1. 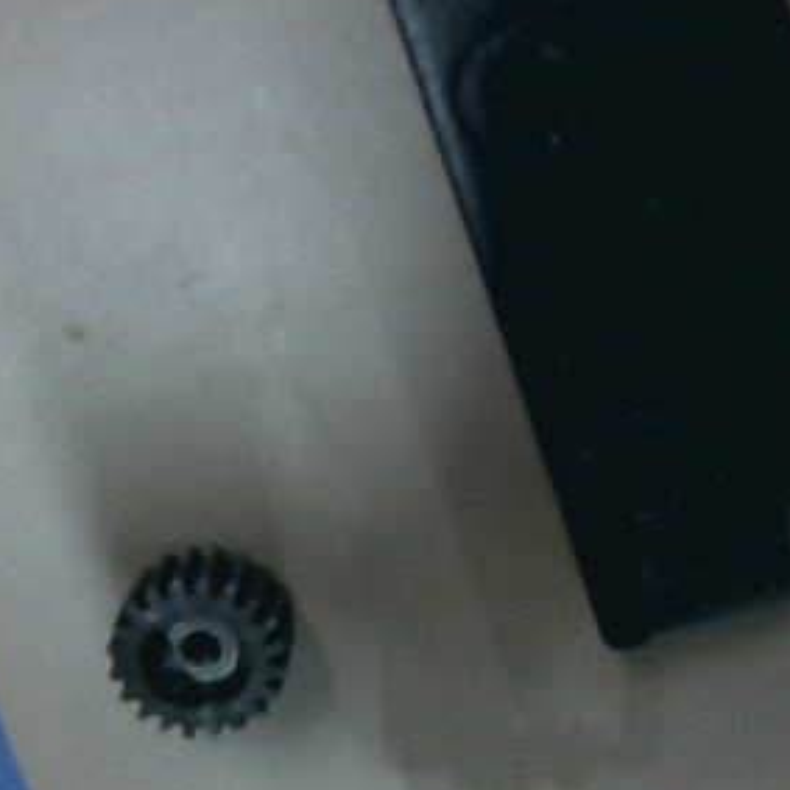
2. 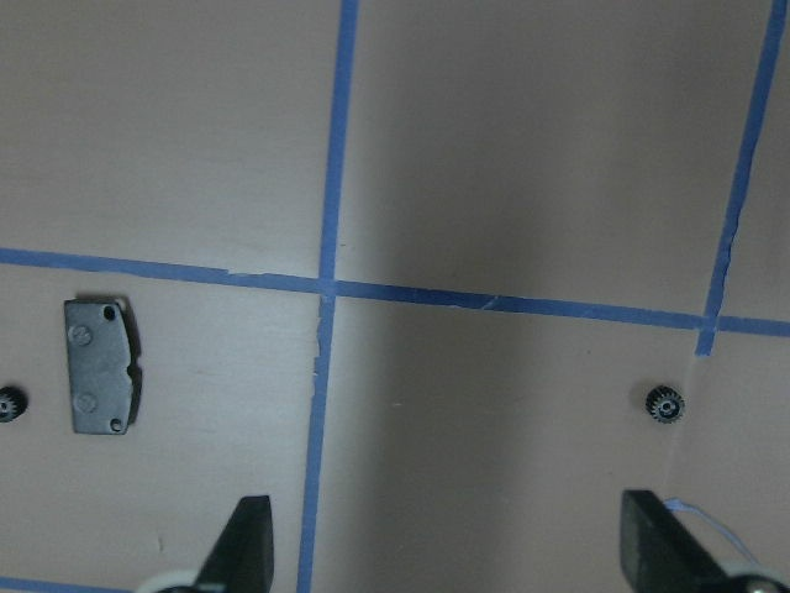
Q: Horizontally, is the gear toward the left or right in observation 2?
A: right
